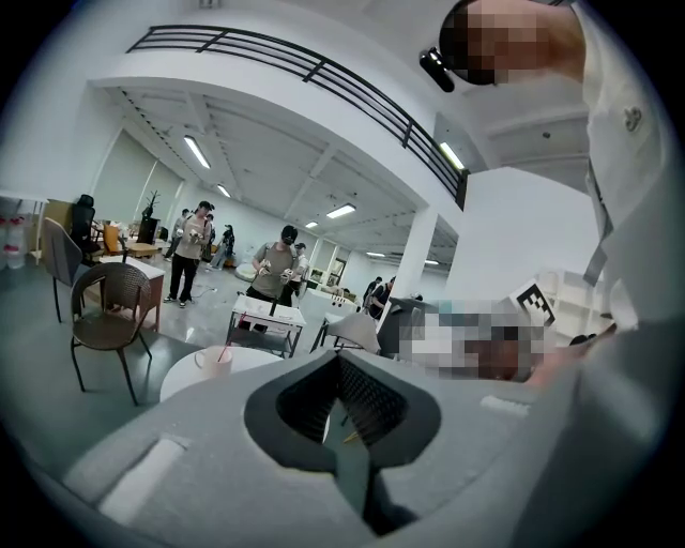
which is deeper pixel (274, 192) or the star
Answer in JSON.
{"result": null}

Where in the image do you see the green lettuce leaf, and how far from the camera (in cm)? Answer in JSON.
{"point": null, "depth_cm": null}

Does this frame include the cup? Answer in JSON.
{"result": true}

